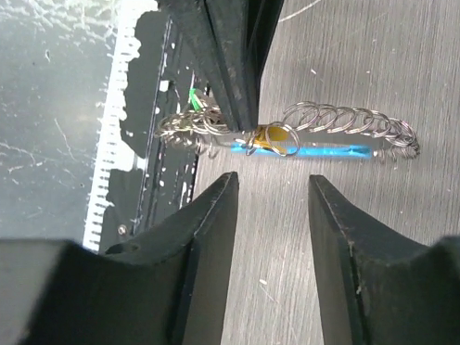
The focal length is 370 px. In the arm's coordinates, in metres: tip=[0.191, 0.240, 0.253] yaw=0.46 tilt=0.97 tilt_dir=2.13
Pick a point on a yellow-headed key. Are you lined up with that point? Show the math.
Yellow-headed key: at (277, 136)
Where the gripper would land if lowered vertically: (311, 175)
Error right in the picture ≈ -0.004 m
Error up in the picture ≈ 0.022 m
Picture right, in the arm's axes = (cos(yaw), sin(yaw)) = (cos(0.46), sin(0.46)) = (0.896, 0.444)
Picture up, in the arm's axes = (-sin(yaw), cos(yaw)) = (-0.444, 0.896)
Move = error right × picture right + error up × picture up = -0.004 × (0.896, 0.444) + 0.022 × (-0.444, 0.896) = (-0.013, 0.018) m
New position = tip + move = (0.191, 0.240) + (-0.013, 0.018) = (0.178, 0.258) m
Distance to move = √((-0.013)² + 0.018²) = 0.022 m
Lined up (within 0.02 m)? 0.022 ≥ 0.02, so no
